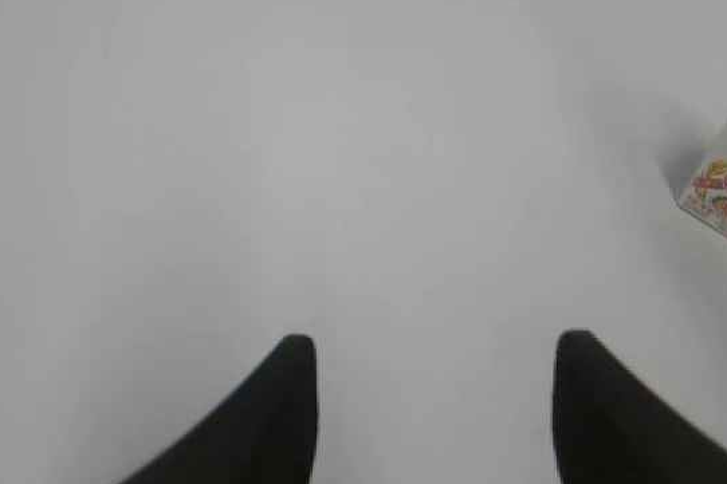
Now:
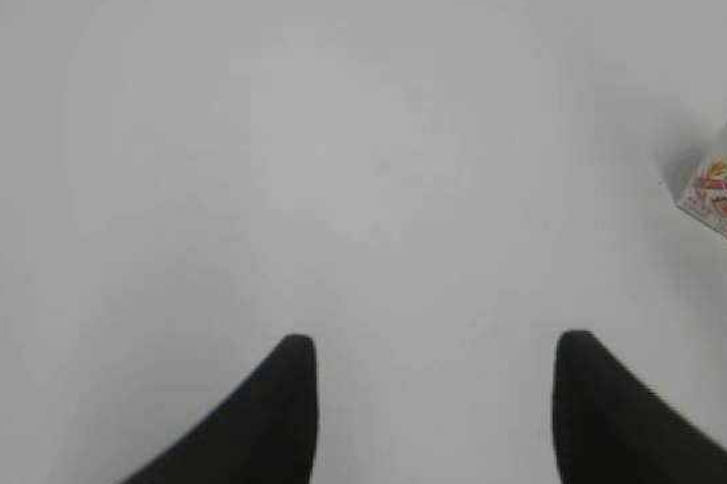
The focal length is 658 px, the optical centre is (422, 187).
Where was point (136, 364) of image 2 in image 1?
[134, 362]
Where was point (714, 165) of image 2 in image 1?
[714, 165]
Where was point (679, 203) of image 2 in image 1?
[679, 202]
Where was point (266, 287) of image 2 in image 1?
[264, 286]
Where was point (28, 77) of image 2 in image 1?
[27, 75]
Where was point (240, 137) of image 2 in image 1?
[239, 136]
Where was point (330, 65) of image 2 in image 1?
[330, 63]
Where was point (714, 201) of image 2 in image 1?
[714, 201]
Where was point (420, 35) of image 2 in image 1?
[420, 34]
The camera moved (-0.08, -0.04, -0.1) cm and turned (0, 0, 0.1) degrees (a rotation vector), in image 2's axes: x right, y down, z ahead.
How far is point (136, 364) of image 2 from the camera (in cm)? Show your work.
Same point in image 1: (134, 362)
Lens distortion: small
Without the rotation = (134, 362) rotated by (0, 0, -0.1) degrees = (134, 363)
Parallax in x = 134 - 136 = -2 px, too small to triangulate
Depth ≈ 36.3 cm
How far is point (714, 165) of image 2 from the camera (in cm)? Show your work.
Same point in image 1: (714, 165)
Lens distortion: small
Without the rotation = (714, 165) rotated by (0, 0, -0.1) degrees = (714, 164)
Parallax in y = 164 - 165 = -1 px, too small to triangulate
Depth ≈ 43.6 cm
